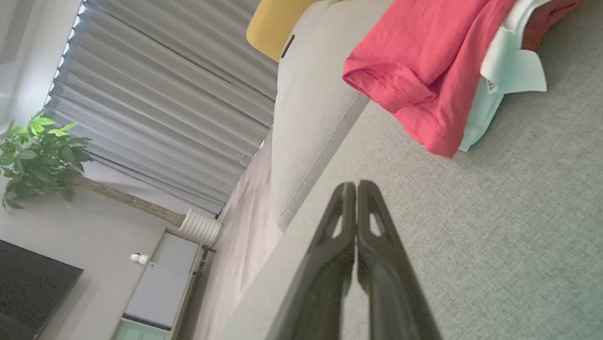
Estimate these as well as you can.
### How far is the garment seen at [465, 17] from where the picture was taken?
I'd say 17.8 cm.

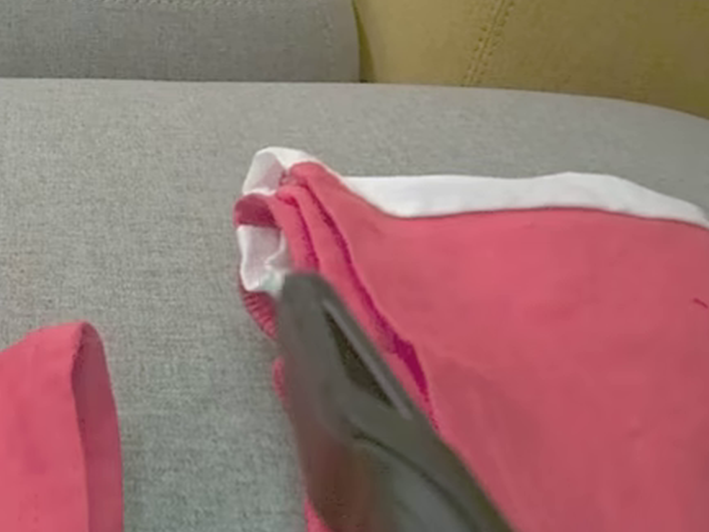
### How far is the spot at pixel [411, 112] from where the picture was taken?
I'd say 35.5 cm.

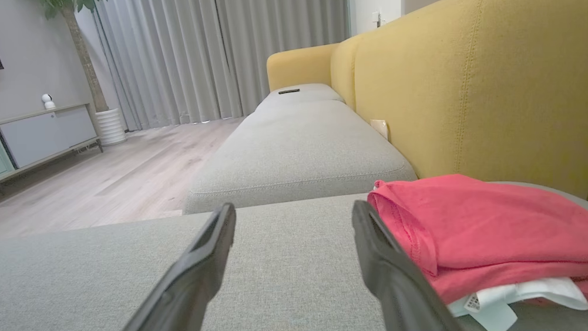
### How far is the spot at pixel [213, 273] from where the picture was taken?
I'd say 8.2 cm.

